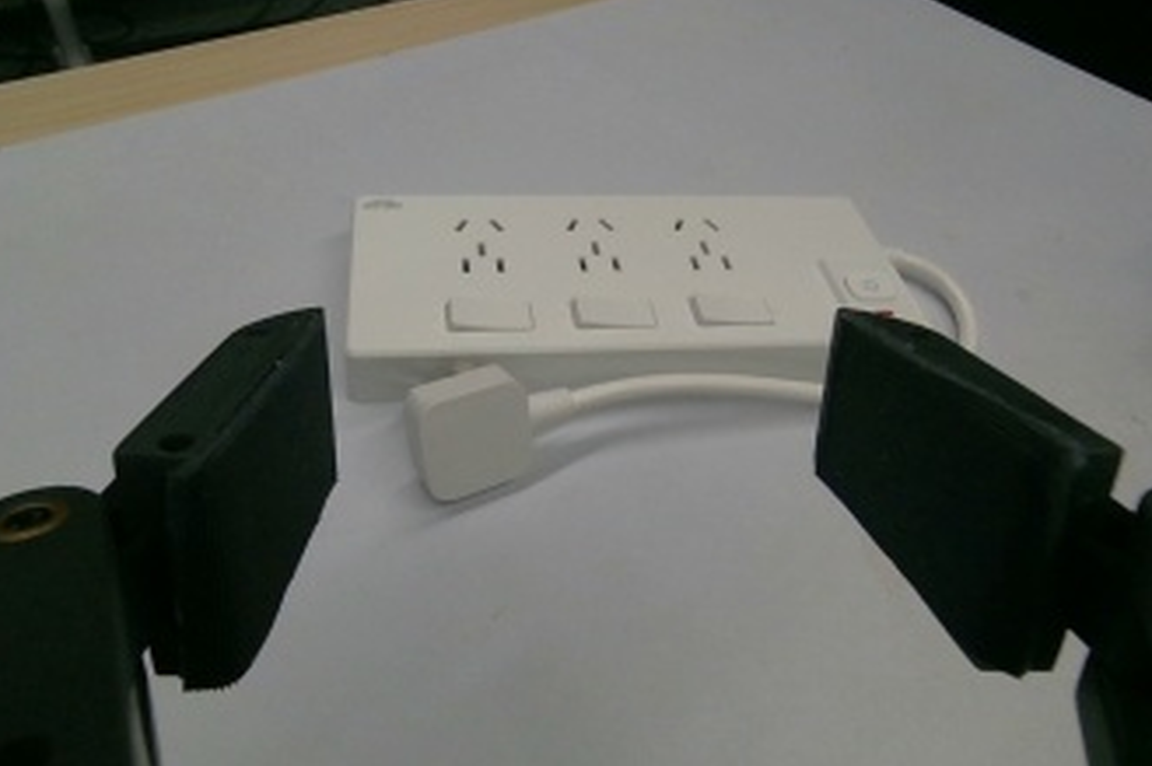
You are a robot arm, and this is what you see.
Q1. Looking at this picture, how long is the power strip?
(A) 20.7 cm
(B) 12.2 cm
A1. (A) 20.7 cm

